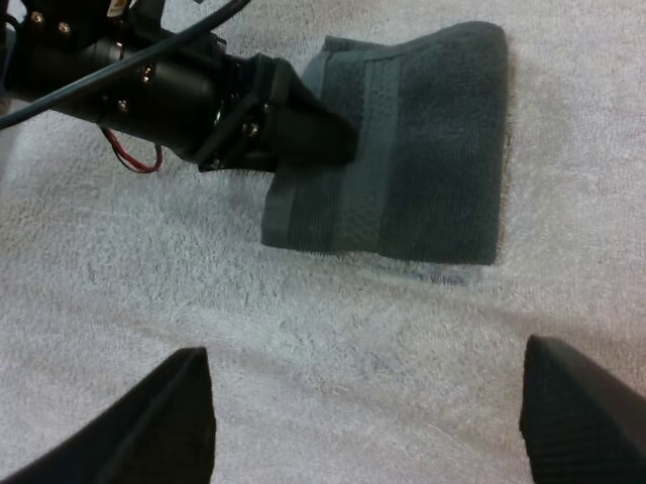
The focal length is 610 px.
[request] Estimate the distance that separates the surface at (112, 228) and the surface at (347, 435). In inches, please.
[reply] Around 9.2in
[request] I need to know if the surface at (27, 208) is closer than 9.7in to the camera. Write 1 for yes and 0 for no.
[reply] 0
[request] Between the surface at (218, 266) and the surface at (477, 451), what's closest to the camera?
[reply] The surface at (477, 451)
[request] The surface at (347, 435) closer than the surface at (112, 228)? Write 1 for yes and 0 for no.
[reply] 1
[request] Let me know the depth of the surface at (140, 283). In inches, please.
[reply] Around 17.4in
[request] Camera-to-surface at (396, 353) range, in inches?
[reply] Around 14.8in
